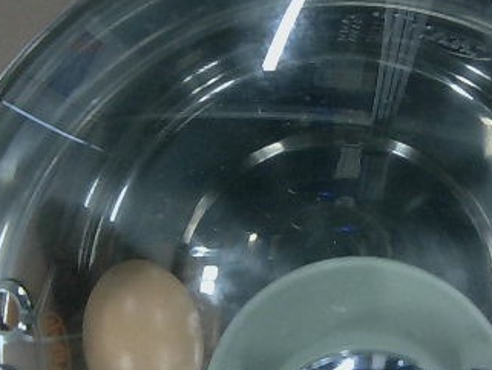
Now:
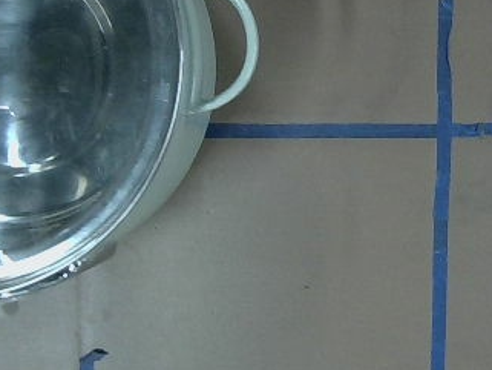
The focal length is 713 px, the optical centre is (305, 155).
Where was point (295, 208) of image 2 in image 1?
out of view
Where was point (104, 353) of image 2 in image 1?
out of view
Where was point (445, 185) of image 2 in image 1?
out of view
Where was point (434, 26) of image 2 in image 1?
out of view
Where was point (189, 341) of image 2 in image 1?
out of view
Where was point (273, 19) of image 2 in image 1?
out of view
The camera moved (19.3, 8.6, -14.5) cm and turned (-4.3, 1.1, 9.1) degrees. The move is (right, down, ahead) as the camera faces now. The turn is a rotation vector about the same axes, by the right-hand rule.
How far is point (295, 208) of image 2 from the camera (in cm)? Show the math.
Match in image 1: out of view, so can't triangulate
Depth ≈ 48.6 cm
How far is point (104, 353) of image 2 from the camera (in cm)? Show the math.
Match in image 1: out of view, so can't triangulate
Depth ≈ 49.4 cm
